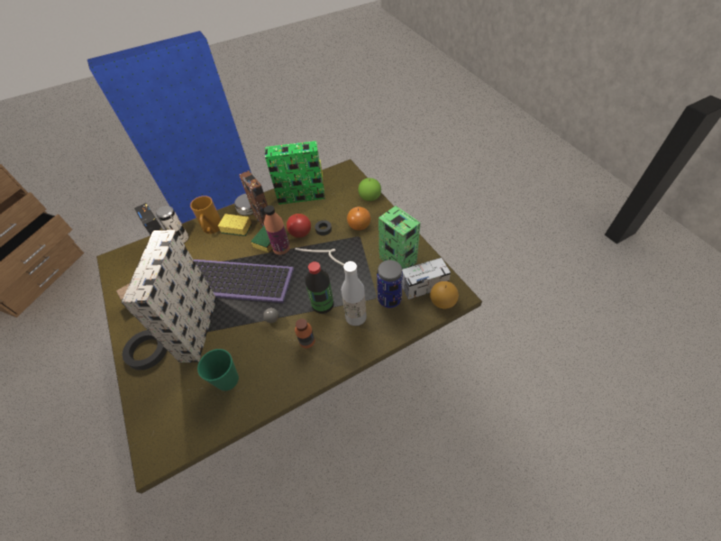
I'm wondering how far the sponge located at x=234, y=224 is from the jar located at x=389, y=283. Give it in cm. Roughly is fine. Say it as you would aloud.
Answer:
sixty-one centimetres
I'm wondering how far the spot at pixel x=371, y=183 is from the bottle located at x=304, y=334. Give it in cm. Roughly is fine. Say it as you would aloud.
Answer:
sixty-one centimetres
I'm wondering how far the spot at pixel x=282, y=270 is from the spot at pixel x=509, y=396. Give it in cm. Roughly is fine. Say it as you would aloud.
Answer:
one hundred thirty-four centimetres
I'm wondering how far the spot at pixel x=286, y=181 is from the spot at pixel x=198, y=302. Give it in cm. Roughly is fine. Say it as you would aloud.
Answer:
fifty-two centimetres
